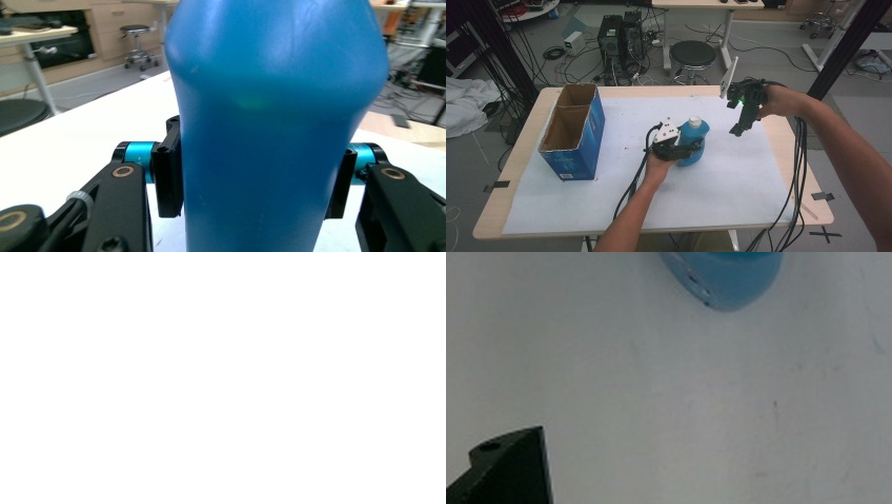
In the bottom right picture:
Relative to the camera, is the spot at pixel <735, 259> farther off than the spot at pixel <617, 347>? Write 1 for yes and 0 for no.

0

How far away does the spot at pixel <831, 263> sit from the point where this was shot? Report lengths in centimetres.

27.2 cm

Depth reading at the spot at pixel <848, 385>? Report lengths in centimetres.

27.1 cm

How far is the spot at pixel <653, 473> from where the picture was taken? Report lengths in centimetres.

28.2 cm

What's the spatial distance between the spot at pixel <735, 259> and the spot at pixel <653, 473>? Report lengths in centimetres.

18.0 cm

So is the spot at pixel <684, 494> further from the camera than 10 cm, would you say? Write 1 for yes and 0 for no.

1

